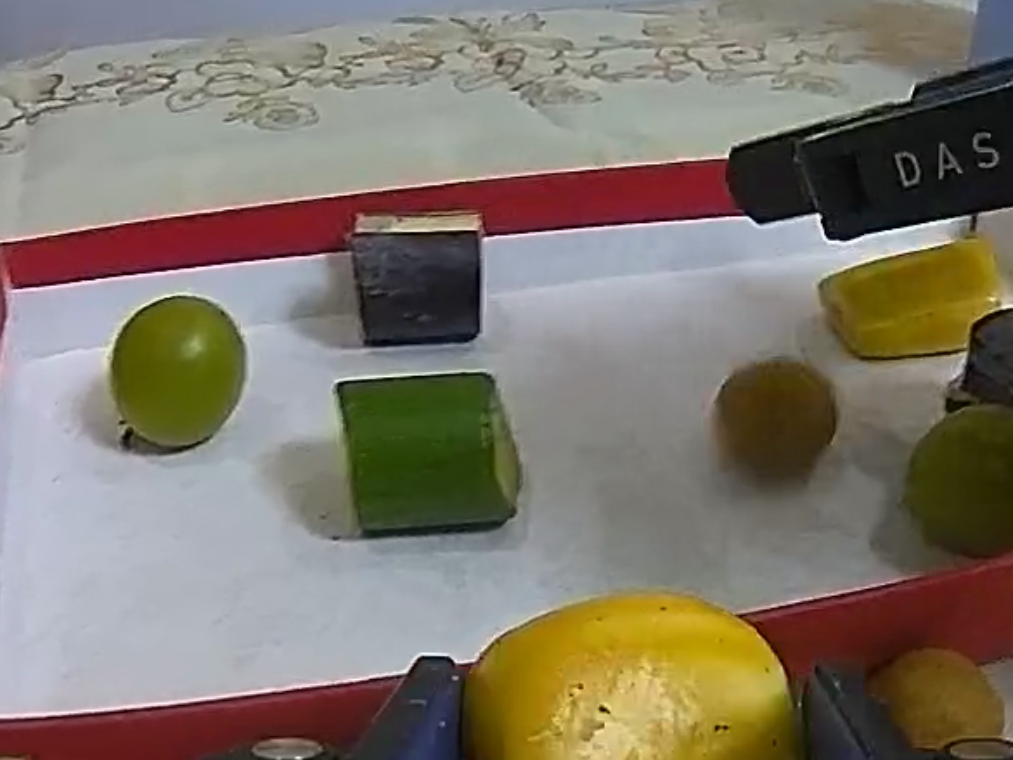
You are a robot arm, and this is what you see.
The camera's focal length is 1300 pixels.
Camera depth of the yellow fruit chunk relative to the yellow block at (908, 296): closer.
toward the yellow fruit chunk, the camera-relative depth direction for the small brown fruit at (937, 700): closer
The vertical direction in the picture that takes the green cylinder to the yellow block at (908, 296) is up.
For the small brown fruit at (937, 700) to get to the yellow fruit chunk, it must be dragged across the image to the left.
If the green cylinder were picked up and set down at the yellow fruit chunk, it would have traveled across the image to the right.
